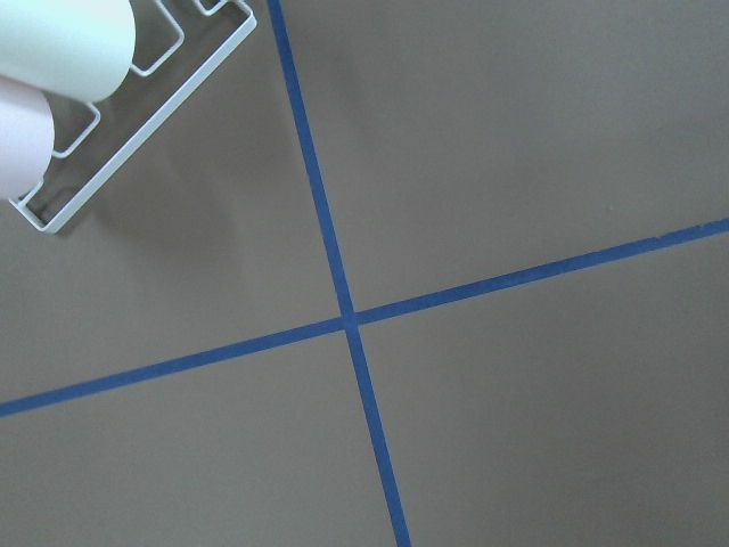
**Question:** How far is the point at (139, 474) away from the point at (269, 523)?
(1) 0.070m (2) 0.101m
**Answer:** (2) 0.101m

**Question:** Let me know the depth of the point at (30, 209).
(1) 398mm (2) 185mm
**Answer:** (1) 398mm

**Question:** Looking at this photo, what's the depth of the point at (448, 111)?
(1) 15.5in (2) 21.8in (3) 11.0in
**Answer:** (1) 15.5in

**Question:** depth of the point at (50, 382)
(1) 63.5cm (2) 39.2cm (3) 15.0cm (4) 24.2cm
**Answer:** (2) 39.2cm

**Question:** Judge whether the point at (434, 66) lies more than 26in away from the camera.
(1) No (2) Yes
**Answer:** (1) No

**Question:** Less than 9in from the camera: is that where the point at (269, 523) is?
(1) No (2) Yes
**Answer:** (1) No

